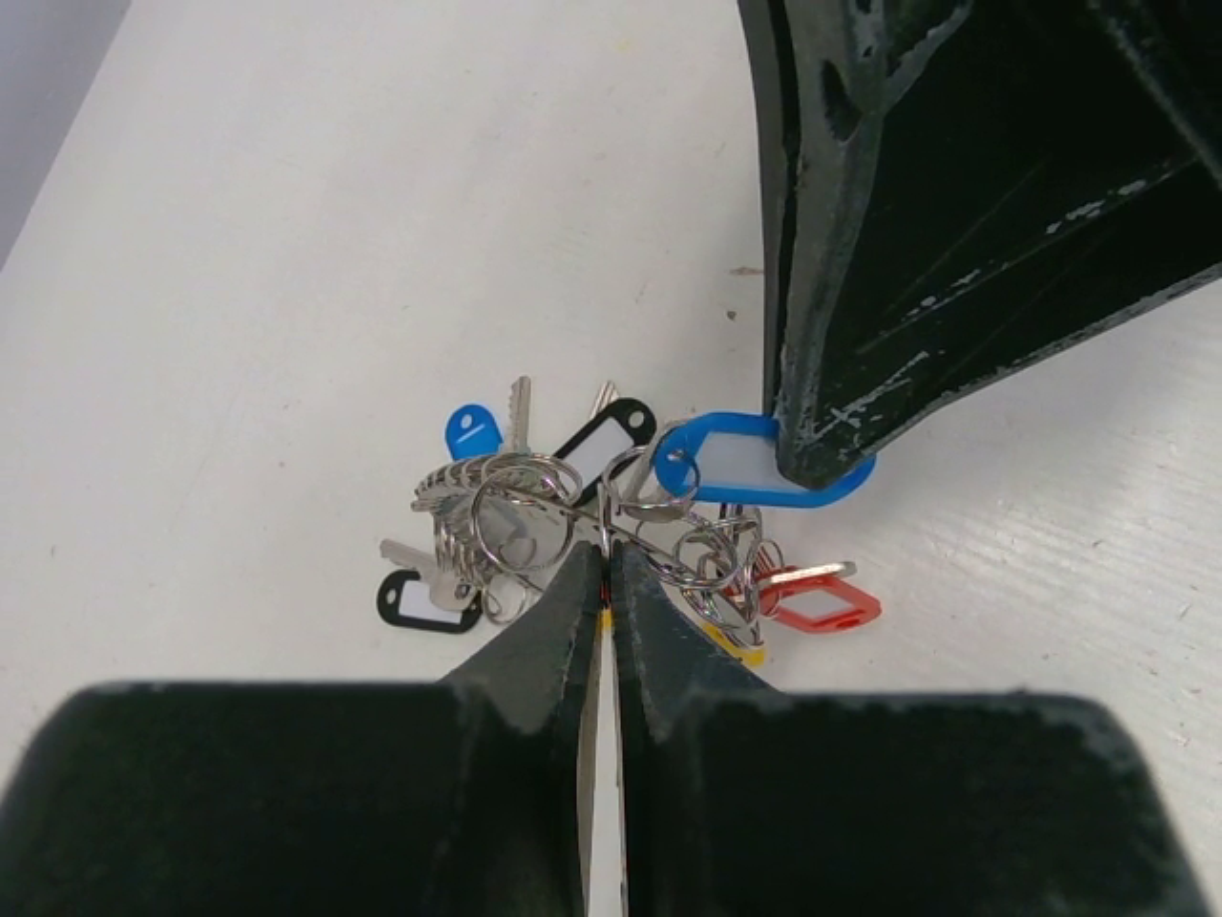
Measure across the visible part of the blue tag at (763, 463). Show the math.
Actual size ≈ 1.9 cm
Opposite edges: (761, 504), (767, 415)
Size in pixels = √((767 − 761)² + (504 − 415)²) = 89 px
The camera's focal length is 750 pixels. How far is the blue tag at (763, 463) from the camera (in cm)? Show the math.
Depth = focal length × actual size / size in pixels = 750 × 1.9 / 89 = 16.0 cm
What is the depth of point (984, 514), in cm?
21.4
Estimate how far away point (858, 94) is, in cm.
8.2
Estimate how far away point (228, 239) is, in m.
0.38
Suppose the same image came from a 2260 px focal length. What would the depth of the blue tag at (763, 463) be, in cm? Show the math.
Depth = focal length × actual size / size in pixels = 2260 × 1.9 / 89 = 48.2 cm
